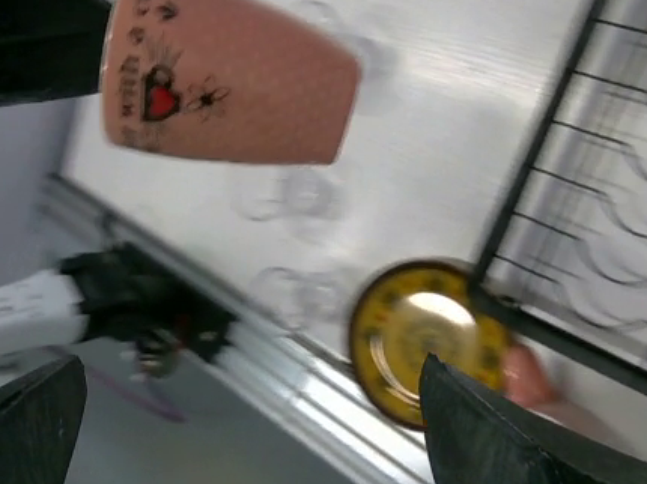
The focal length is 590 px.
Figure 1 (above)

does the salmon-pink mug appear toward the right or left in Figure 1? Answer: Left
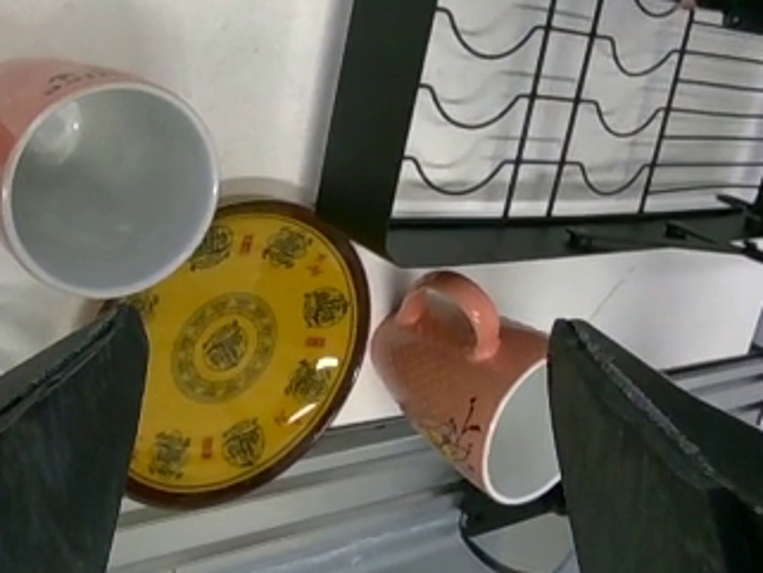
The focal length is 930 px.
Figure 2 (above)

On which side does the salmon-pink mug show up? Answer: Left
